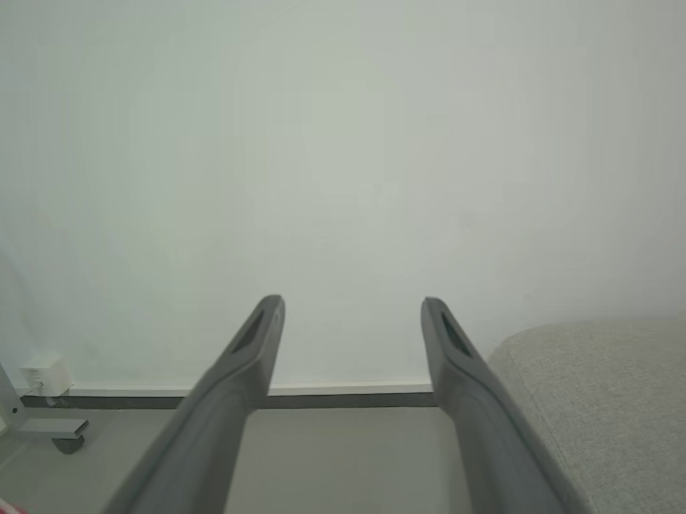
pixel (682, 51) vs the small white box seen at (43, 374) nearer:
Pixel (682, 51).
deeper object, pixel (456, 335) vs pixel (318, 260):
Pixel (318, 260).
pixel (544, 60) distance from viewpoint:
21.2 inches.
estimated depth of pixel (46, 335):
34.1 inches.
range to pixel (598, 256):
24.2 inches.
measured depth of pixel (319, 432):
29.4 inches.
